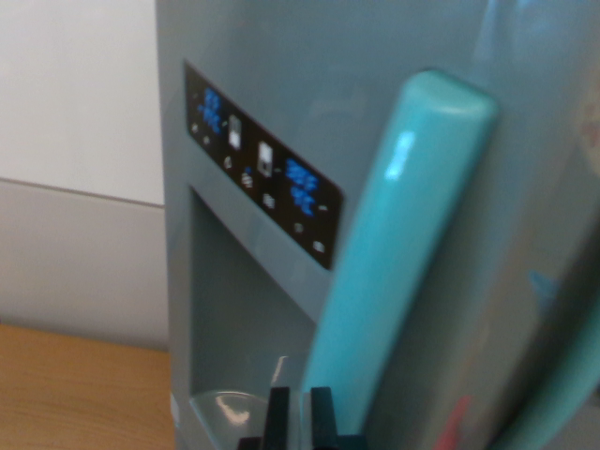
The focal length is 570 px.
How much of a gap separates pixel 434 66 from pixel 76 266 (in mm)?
601

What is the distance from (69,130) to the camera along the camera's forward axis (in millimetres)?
551

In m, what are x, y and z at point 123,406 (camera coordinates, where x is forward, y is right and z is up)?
(0.601, -0.188, -0.182)

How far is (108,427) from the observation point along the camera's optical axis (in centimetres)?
57.9

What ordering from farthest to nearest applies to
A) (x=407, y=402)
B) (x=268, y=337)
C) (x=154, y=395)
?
(x=154, y=395) > (x=268, y=337) > (x=407, y=402)

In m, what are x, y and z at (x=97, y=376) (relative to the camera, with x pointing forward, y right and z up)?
(0.629, -0.224, -0.158)

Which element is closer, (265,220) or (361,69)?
(361,69)

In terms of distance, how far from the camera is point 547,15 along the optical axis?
0.101 meters

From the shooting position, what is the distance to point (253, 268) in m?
0.281

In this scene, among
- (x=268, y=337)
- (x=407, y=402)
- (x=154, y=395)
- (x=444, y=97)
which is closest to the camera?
(x=444, y=97)

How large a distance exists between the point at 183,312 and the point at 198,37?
0.156 m

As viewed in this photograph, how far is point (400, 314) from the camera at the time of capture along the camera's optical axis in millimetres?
140

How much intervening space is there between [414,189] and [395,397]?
0.234 ft

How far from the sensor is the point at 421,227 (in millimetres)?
125

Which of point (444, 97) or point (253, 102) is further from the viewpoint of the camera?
point (253, 102)

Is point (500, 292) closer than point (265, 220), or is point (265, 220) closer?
point (500, 292)

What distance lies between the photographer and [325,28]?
147 mm

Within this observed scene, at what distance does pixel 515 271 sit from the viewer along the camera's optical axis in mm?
136

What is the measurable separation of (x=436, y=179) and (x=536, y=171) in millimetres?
19

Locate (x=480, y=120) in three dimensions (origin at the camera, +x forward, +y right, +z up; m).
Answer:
(0.114, 0.035, 0.022)

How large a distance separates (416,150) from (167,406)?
557 mm

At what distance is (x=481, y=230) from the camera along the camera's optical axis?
0.408ft

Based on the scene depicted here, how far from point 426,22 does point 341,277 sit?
0.198ft
